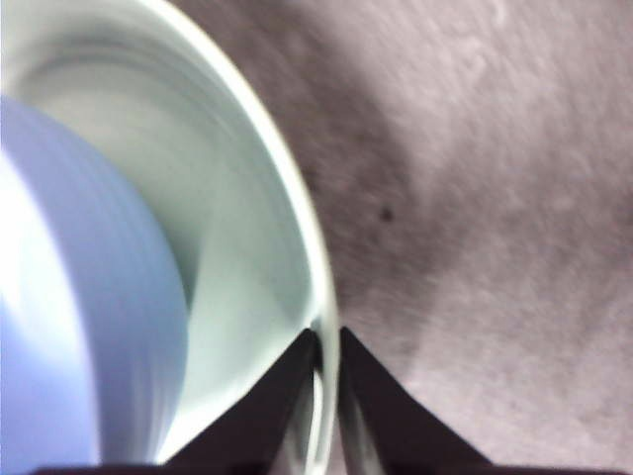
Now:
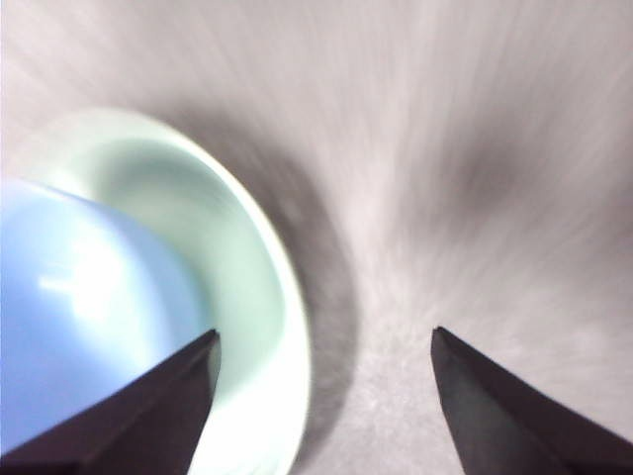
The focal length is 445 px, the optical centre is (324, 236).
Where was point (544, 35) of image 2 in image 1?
out of view
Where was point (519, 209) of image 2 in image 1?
out of view
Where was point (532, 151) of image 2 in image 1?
out of view
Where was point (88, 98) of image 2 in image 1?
out of view
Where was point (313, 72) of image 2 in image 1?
out of view
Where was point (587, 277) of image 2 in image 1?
out of view
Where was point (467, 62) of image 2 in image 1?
out of view
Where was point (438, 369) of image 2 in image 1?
on the gripper
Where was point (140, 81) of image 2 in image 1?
out of view
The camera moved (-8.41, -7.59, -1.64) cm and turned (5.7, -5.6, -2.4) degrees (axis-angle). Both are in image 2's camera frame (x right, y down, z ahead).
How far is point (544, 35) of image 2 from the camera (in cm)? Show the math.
Same point in image 1: out of view, so can't triangulate
Depth ≈ 14.5 cm
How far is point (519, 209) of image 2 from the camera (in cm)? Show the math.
Same point in image 1: out of view, so can't triangulate
Depth ≈ 15.4 cm
